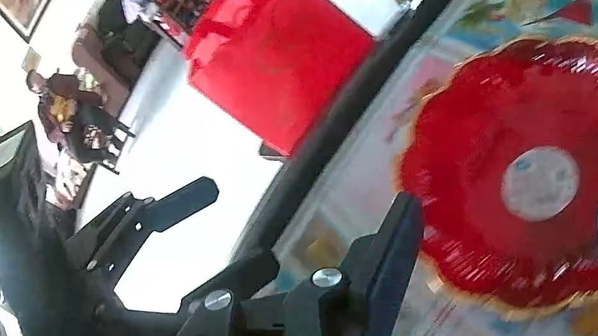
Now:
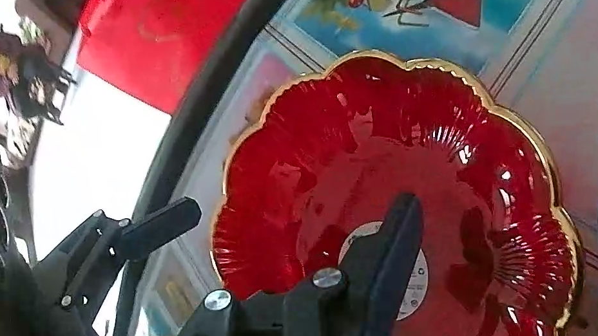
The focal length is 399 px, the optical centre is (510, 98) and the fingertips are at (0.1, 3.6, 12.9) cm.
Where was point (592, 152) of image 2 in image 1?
out of view
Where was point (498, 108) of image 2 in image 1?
out of view
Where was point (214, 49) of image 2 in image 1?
[368, 56]
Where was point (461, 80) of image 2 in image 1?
[593, 46]
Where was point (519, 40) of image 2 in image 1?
out of view
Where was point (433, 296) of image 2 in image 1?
[583, 189]
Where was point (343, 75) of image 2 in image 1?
[511, 53]
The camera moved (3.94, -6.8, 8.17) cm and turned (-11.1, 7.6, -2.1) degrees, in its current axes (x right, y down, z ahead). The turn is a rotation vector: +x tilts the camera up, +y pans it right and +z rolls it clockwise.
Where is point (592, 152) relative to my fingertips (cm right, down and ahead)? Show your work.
In image 1: out of view, so can't triangulate
Estimated depth ≈ 15.2 cm
Right of the camera = (x - centre x) * depth / focal length = (592 - 510) * 15.2 / 399 = 3.1 cm
Down from the camera = (y - centre y) * depth / focal length = (152 - 98) * 15.2 / 399 = 2.1 cm
From the fingertips = (right, down, depth) - fingertips = (3.1, 2.1, 15.2) - (0.1, 3.6, 12.9) = (3.0, -1.5, 2.3) cm
Is that point where the fingertips would close? no
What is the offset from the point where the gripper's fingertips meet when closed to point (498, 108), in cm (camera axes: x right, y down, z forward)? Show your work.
In image 1: out of view, so can't triangulate
Estimated depth ≈ 13.7 cm
Right of the camera = (x - centre x) * depth / focal length = (498 - 510) * 13.7 / 399 = -0.4 cm
Down from the camera = (y - centre y) * depth / focal length = (108 - 98) * 13.7 / 399 = 0.3 cm
From the fingertips = (right, down, depth) - fingertips = (-0.4, 0.3, 13.7) - (0.1, 3.6, 12.9) = (-0.5, -3.3, 0.8) cm
Is that point where the fingertips would close? no
